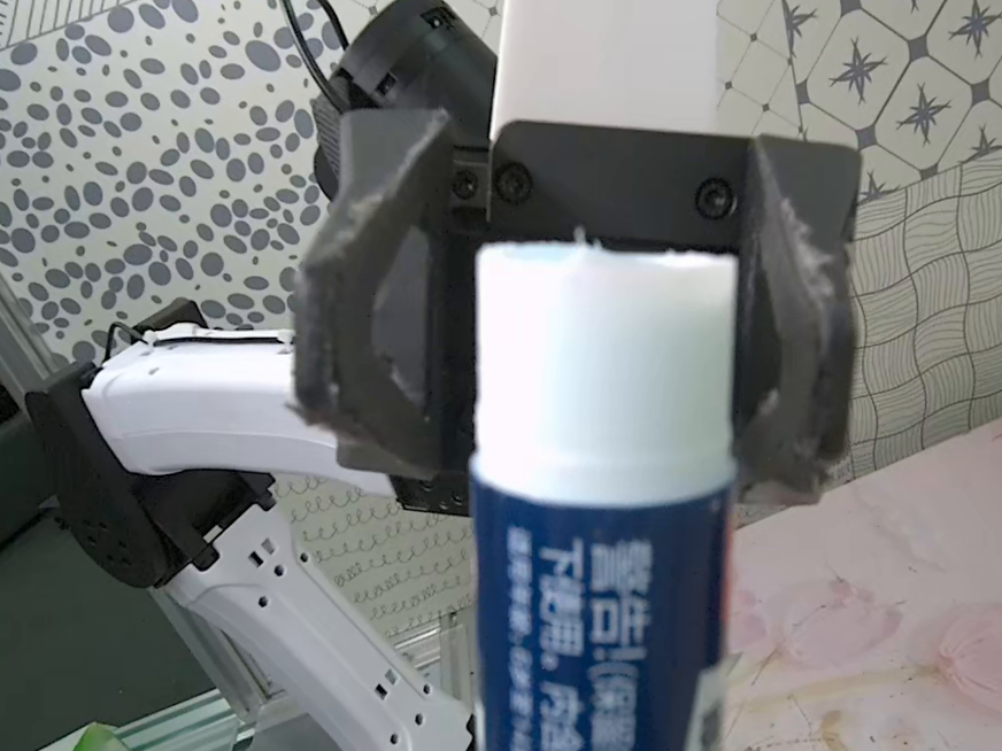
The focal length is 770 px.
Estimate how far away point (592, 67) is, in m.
0.153
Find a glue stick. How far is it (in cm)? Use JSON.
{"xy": [600, 331], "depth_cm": 5.9}
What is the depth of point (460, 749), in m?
0.480
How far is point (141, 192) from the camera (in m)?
0.604
